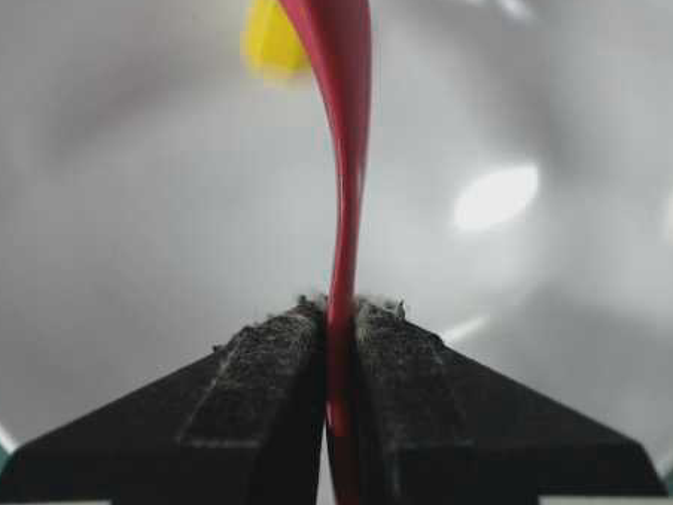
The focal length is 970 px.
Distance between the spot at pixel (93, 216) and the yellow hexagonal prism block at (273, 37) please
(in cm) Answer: 5.4 cm
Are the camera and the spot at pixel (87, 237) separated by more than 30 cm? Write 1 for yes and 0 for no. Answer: 0
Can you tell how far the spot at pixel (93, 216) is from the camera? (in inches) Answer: 8.1 in
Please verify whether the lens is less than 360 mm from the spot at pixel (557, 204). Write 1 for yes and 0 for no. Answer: 1
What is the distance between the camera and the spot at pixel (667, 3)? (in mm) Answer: 170 mm
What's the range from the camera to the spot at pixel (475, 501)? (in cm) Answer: 7.9 cm
